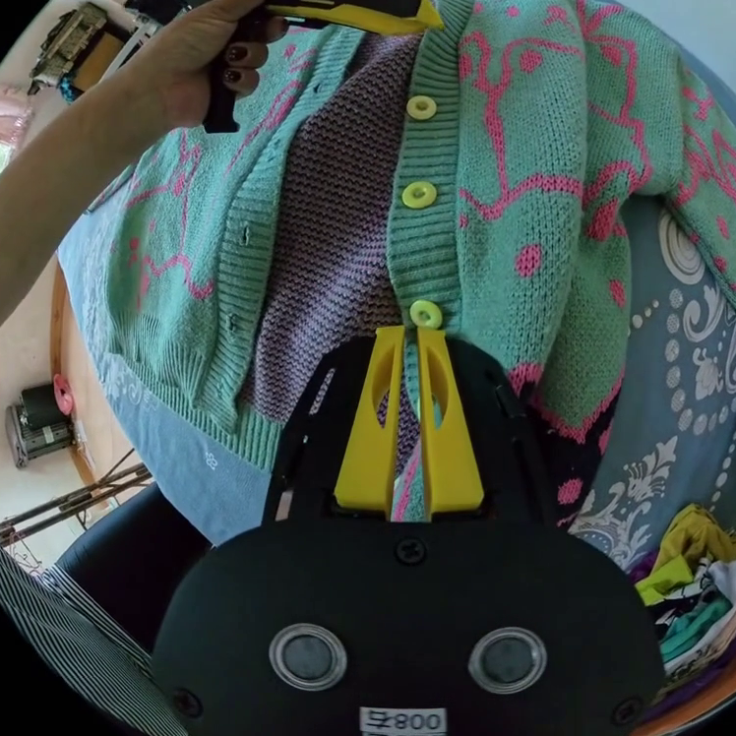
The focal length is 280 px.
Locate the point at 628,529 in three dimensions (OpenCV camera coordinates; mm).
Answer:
(285, 201, 194)

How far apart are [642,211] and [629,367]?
0.150 meters

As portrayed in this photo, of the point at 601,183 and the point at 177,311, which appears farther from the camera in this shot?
the point at 177,311

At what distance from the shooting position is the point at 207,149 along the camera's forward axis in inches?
9.89

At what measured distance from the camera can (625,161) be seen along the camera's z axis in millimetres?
98

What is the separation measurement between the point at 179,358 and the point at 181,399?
0.068m

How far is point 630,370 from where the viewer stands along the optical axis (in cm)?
17.5

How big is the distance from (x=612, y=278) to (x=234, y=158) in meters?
0.372

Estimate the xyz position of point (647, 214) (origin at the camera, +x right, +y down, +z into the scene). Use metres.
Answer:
(0.252, -0.135, 0.138)

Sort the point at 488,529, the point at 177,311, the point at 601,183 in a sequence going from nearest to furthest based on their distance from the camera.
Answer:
the point at 488,529 < the point at 601,183 < the point at 177,311

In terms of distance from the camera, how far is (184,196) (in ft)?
0.913

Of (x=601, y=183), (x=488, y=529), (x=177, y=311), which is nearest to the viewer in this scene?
(x=488, y=529)

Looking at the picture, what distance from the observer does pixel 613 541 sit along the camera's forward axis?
0.202m

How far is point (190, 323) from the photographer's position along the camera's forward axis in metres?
0.274

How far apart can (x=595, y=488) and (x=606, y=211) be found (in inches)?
9.98

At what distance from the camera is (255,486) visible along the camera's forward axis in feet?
1.118

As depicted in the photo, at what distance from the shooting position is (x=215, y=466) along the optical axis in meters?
0.364

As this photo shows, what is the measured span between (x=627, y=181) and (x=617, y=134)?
0.048 m

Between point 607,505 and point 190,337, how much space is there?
0.486 m

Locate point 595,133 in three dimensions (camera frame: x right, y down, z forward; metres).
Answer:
(0.158, -0.167, 0.104)

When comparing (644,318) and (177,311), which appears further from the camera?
(177,311)

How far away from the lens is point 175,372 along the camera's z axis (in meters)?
0.307

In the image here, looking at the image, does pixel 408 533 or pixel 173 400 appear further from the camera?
pixel 173 400
